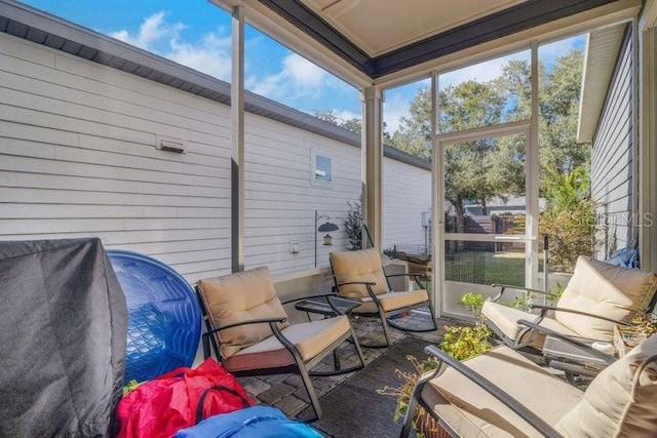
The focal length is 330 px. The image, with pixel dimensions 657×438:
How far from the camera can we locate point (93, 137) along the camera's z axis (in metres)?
2.21

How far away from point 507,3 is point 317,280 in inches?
137

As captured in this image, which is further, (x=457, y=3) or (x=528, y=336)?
(x=457, y=3)

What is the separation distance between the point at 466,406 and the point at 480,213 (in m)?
2.81

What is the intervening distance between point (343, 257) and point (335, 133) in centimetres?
163

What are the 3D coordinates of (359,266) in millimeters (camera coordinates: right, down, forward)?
(348, 525, 3658)

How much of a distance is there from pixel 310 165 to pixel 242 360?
2303 mm

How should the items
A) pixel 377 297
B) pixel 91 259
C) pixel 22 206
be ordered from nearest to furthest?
1. pixel 91 259
2. pixel 22 206
3. pixel 377 297

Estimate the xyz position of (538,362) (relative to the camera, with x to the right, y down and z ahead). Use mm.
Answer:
(1572, 1076, 2463)

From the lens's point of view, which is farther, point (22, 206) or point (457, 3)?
point (457, 3)

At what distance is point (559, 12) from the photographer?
317 cm

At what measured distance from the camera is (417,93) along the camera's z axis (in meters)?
4.25

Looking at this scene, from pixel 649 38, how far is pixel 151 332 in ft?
14.4

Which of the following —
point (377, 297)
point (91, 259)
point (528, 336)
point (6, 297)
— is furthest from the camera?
point (377, 297)

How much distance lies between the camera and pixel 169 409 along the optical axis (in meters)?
1.46

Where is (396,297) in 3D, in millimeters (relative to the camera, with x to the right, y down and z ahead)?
(675, 781, 3250)

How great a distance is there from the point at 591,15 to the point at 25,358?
4.69m

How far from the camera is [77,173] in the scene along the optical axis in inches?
83.5

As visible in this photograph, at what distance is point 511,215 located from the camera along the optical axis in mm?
3555

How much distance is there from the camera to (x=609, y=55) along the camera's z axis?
3.45 metres

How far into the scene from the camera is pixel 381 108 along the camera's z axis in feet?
15.1

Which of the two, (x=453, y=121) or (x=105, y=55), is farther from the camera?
(x=453, y=121)

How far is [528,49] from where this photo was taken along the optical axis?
346cm
